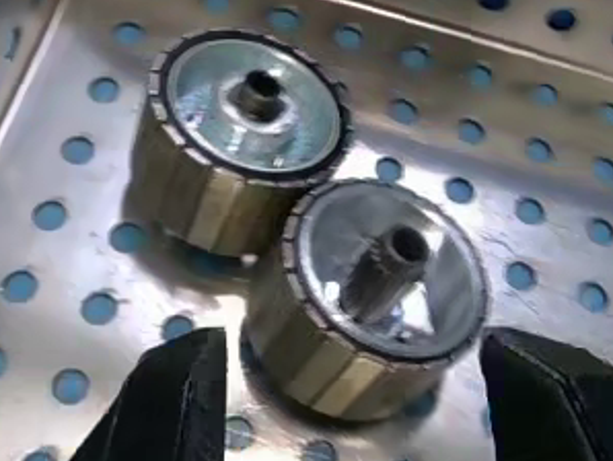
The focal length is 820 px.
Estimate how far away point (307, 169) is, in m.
0.12
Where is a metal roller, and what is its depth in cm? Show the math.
Position in the image: (367, 301)
Endpoints: (302, 405), (428, 202)
Apparent size = √((428 - 302)² + (405 - 202)²) = 239 px
Physical size ≈ 3.6 cm
Depth = focal length · physical size / apparent size = 820 · 3.6 / 239 = 12.4 cm
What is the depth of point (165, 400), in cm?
7.9
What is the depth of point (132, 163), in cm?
13.7
